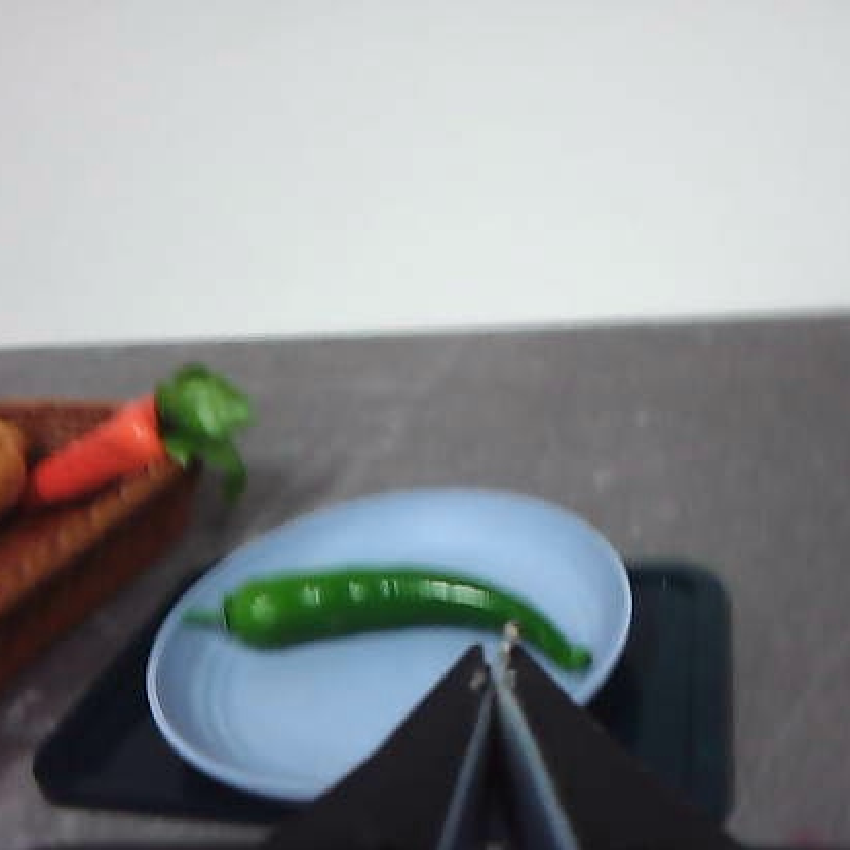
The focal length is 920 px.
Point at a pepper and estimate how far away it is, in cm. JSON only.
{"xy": [298, 606], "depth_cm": 39.8}
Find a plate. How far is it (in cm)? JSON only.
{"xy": [276, 723], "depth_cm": 37.2}
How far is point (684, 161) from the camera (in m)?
0.677
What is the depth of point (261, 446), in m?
0.626
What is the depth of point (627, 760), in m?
0.096
